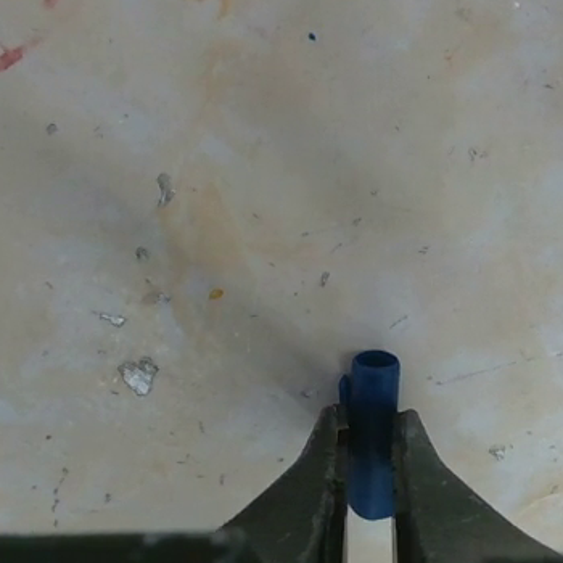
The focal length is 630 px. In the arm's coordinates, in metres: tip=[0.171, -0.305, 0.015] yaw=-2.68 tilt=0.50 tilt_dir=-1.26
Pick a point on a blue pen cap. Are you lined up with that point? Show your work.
Blue pen cap: at (375, 382)
Going straight down, the gripper lands at: (375, 427)
Gap right in the picture ≈ 0.000 m
Gap up in the picture ≈ 0.013 m
Picture right, in the arm's axes = (cos(yaw), sin(yaw)) = (cos(-2.68), sin(-2.68)) = (-0.895, -0.445)
Picture up, in the arm's axes = (-sin(yaw), cos(yaw)) = (0.445, -0.895)
Move = gap right × picture right + gap up × picture up = 0.000 × (-0.895, -0.445) + 0.013 × (0.445, -0.895) = (0.006, -0.012) m
Target = tip + move = (0.171, -0.305) + (0.006, -0.012) = (0.177, -0.317) m
Distance to move = √(0.006² + (-0.012)²) = 0.013 m
Lined up (within 0.02 m)? 0.013 < 0.02, so yes
